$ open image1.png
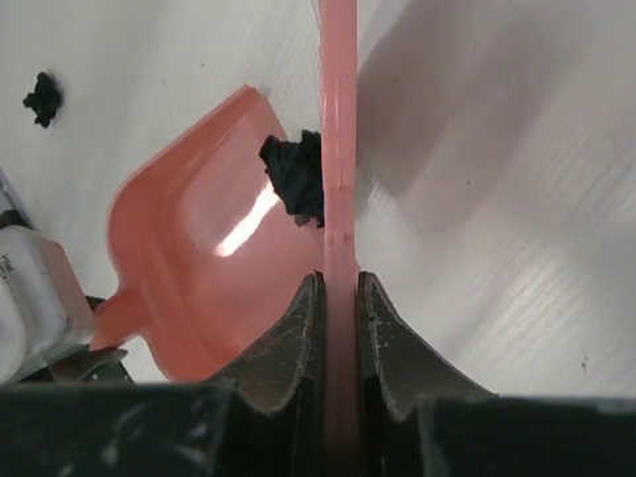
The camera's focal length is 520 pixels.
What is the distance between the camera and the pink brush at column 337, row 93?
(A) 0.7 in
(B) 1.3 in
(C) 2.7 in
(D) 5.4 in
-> (D)
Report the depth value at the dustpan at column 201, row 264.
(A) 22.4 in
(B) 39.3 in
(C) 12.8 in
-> (C)
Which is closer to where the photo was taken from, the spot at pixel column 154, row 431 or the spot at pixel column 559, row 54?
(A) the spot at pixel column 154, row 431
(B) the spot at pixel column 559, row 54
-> (A)
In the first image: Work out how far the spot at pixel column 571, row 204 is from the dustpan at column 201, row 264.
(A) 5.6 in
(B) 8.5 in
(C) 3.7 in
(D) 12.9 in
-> (B)
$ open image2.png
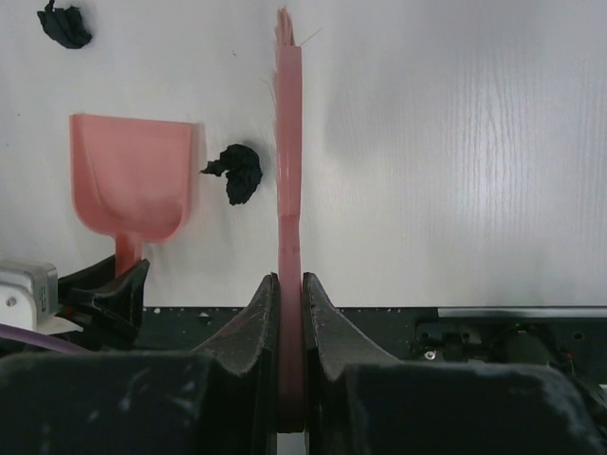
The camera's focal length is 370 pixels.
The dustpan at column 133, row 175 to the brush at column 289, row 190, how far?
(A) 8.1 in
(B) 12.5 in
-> (B)
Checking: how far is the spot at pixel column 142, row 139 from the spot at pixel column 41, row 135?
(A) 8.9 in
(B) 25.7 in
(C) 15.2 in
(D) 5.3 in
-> (D)
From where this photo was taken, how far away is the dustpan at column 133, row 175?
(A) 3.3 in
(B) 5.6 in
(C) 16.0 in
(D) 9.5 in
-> (C)
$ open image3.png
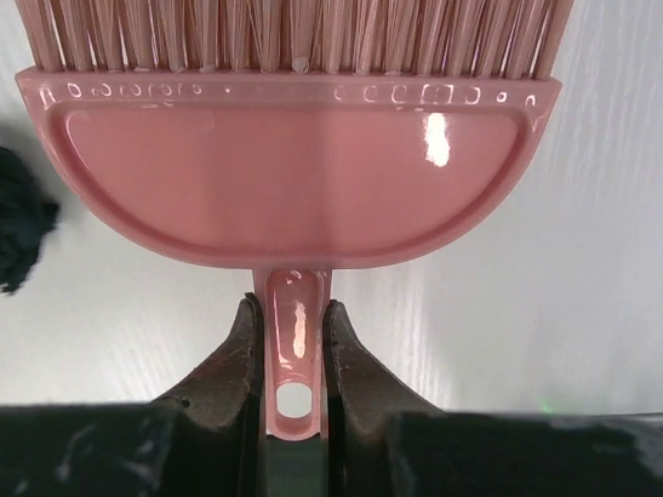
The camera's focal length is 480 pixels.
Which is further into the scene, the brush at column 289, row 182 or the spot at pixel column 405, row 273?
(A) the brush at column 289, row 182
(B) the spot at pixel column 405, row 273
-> (B)
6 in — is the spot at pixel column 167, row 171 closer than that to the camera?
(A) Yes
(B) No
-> (A)
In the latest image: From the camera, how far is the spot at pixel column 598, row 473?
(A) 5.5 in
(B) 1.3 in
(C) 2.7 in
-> (B)
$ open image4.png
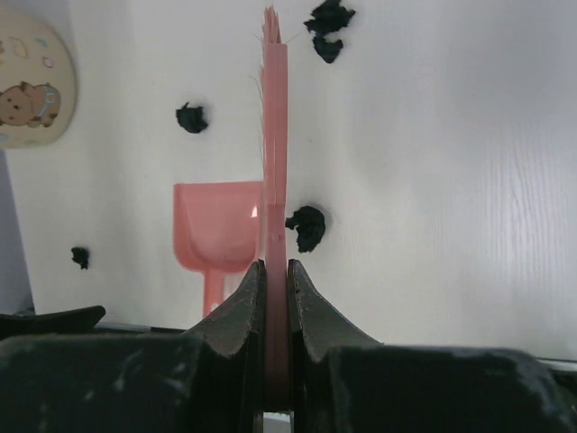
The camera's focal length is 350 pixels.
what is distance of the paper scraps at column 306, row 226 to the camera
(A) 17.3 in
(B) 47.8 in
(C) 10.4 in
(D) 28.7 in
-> (A)
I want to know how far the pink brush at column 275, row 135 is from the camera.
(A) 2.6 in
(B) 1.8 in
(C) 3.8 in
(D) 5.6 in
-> (D)
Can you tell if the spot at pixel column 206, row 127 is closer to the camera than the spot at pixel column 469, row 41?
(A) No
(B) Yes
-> (A)
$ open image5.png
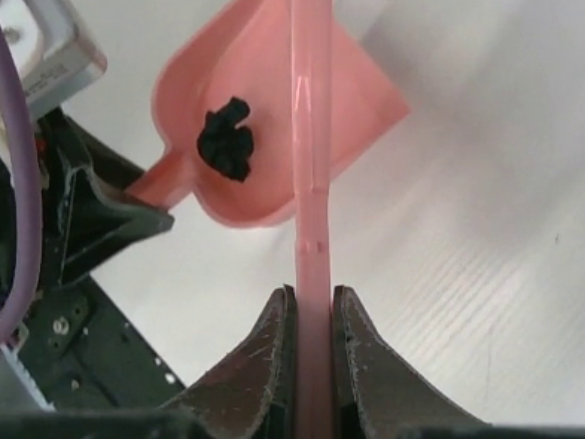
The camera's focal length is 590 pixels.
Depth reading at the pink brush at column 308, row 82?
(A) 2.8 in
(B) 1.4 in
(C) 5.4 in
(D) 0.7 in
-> (C)
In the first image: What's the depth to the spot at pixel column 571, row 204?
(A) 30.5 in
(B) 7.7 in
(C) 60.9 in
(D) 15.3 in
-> (B)
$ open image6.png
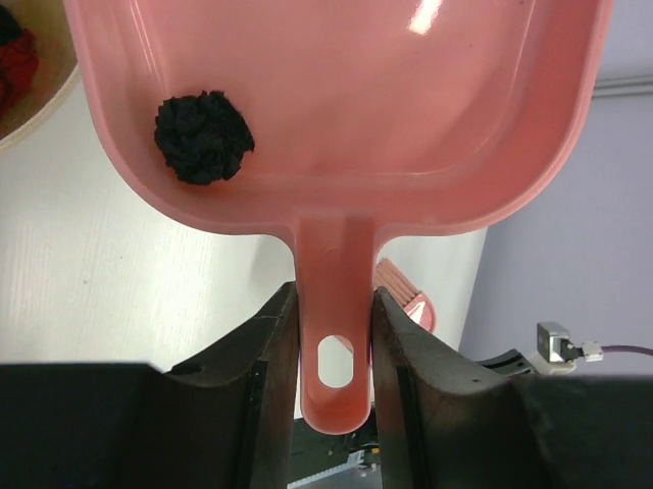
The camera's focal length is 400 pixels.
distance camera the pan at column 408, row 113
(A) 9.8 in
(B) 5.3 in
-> (B)
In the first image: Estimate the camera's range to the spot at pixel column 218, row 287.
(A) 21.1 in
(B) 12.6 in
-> (B)
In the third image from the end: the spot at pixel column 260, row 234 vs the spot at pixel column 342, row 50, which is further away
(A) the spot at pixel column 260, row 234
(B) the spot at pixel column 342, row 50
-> (A)
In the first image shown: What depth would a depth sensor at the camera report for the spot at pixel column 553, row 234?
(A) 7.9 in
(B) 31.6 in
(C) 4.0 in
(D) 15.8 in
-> (A)
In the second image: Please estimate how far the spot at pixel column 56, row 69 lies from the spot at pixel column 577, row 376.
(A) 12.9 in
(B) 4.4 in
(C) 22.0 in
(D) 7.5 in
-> (C)
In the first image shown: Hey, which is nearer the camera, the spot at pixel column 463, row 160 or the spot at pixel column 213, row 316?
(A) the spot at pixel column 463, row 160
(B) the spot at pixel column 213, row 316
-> (A)
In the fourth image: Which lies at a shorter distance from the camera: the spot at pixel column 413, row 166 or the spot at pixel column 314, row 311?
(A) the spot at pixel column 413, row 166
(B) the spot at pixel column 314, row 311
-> (B)
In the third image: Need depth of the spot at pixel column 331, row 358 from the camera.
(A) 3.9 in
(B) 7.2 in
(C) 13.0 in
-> (A)
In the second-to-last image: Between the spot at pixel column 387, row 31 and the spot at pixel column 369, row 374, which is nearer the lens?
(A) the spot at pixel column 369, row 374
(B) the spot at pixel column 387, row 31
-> (A)
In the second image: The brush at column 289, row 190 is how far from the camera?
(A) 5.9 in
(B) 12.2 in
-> (A)
